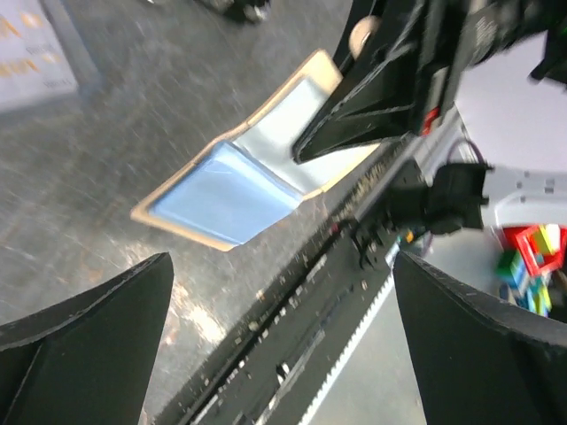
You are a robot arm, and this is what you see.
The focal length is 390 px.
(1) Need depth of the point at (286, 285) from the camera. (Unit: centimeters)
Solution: approximately 46 cm
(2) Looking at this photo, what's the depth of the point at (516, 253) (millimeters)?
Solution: approximately 805 mm
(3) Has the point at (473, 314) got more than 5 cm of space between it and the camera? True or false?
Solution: true
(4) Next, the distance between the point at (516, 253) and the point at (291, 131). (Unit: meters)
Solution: approximately 0.76 m
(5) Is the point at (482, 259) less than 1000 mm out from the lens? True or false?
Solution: true
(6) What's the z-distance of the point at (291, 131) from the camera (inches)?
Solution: approximately 9 in
